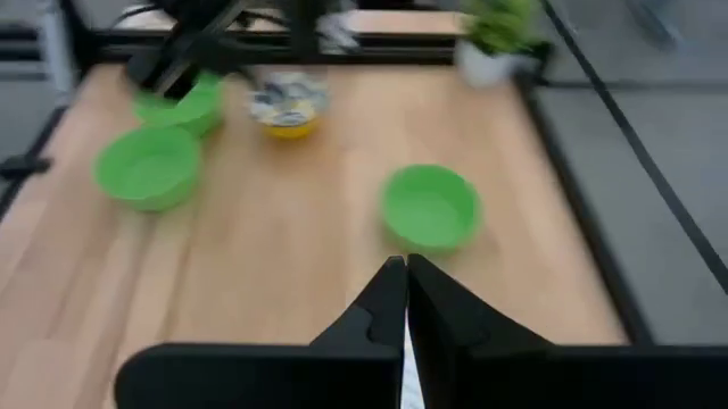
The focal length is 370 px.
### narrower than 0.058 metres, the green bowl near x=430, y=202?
No.

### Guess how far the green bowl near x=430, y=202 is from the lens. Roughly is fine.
0.50 metres.

